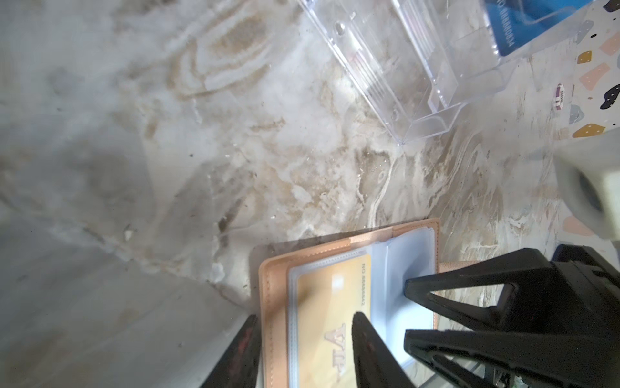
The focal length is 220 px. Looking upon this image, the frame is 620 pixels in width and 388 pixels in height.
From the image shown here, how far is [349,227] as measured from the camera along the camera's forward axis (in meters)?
0.138

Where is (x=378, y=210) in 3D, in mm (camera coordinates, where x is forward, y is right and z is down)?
(151, 51, 4)

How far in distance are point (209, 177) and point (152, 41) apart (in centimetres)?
4.9

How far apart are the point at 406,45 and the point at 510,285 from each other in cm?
16.4

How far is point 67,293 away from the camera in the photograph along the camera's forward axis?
7.3 centimetres

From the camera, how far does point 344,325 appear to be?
131mm

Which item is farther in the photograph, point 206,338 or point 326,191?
point 326,191

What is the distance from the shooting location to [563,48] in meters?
0.366

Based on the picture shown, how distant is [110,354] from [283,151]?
0.102m

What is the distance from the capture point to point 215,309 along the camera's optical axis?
9.8 cm

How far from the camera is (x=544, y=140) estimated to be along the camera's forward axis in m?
0.352

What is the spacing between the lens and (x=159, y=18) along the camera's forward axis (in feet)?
0.263

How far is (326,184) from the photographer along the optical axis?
0.413 feet

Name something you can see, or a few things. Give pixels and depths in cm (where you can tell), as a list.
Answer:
- gold credit card (322, 302): 12.1 cm
- clear acrylic tiered stand (419, 67)

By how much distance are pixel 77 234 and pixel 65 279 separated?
0.047ft

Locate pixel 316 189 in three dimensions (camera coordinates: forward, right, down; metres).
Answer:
(0.122, 0.006, -0.007)

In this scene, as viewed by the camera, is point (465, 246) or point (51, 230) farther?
point (465, 246)

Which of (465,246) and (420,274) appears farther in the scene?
(465,246)
